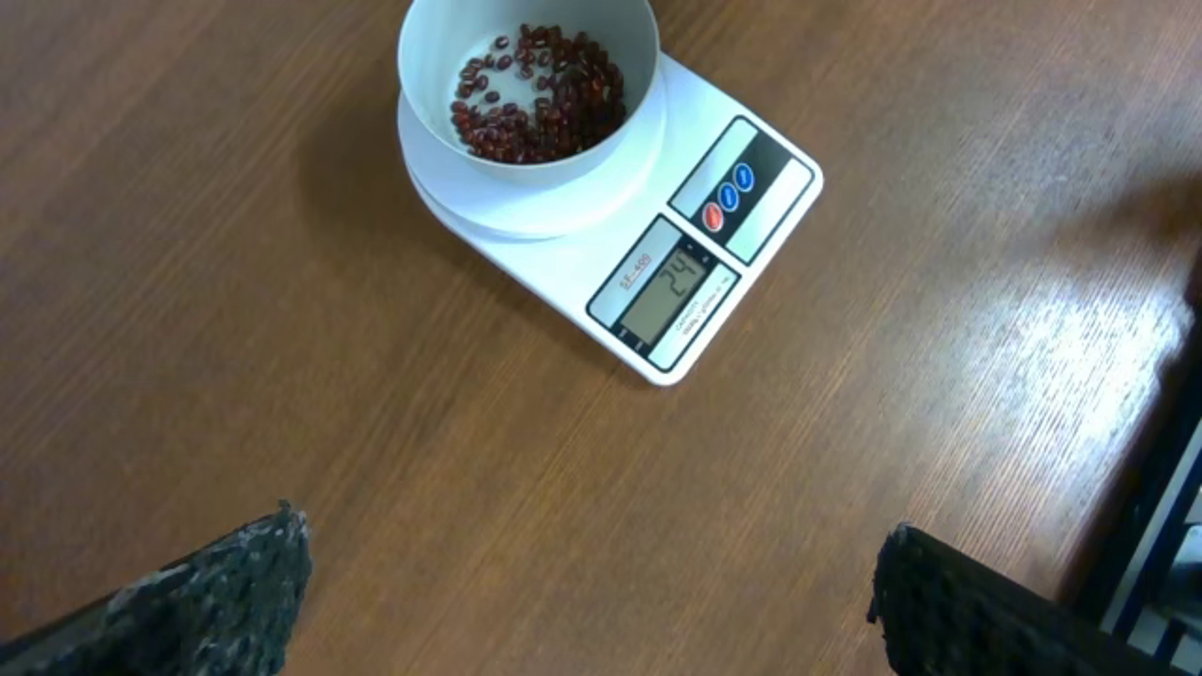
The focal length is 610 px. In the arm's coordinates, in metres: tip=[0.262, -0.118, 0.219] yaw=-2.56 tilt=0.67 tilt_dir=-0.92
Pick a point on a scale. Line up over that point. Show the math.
Scale: pixel (641, 245)
Where the gripper would land: (621, 497)
Offset right in the image ≈ 0.011 m
Offset up in the image ≈ 0.131 m
Image right, in the arm's axes = (cos(yaw), sin(yaw)) = (cos(-2.56), sin(-2.56)) = (-0.836, -0.549)
Image up, in the arm's axes = (-sin(yaw), cos(yaw)) = (0.549, -0.836)
Move = offset right × image right + offset up × image up = 0.011 × (-0.836, -0.549) + 0.131 × (0.549, -0.836) = (0.063, -0.116) m
Target = tip + move = (0.262, -0.118) + (0.063, -0.116) = (0.325, -0.234) m
Length of the move = √(0.063² + (-0.116)²) = 0.132 m
Lined up before the move (within 0.02 m)? 0.132 ≥ 0.02, so no
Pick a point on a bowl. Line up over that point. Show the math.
Bowl: pixel (453, 29)
Where the gripper would land: (621, 497)
Offset right in the image ≈ -0.085 m
Offset up in the image ≈ 0.232 m
Image right, in the arm's axes = (cos(yaw), sin(yaw)) = (cos(-2.56), sin(-2.56)) = (-0.836, -0.549)
Image up, in the arm's axes = (-sin(yaw), cos(yaw)) = (0.549, -0.836)
Move = offset right × image right + offset up × image up = -0.085 × (-0.836, -0.549) + 0.232 × (0.549, -0.836) = (0.198, -0.147) m
Target = tip + move = (0.262, -0.118) + (0.198, -0.147) = (0.460, -0.265) m
Length of the move = √(0.198² + (-0.147)²) = 0.247 m
Lined up before the move (within 0.02 m)? 0.247 ≥ 0.02, so no
